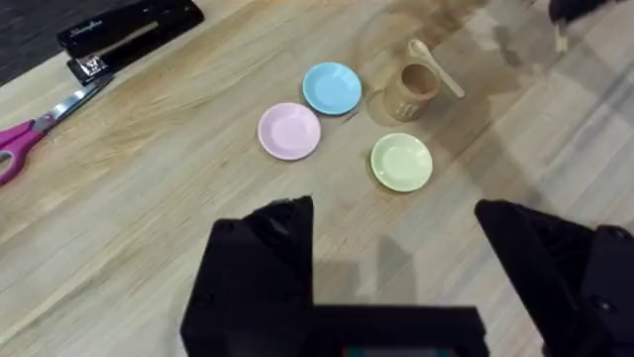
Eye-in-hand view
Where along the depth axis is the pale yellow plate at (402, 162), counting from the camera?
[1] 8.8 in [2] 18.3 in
[2]
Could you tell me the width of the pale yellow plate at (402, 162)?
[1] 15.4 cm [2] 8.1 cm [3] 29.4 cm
[2]
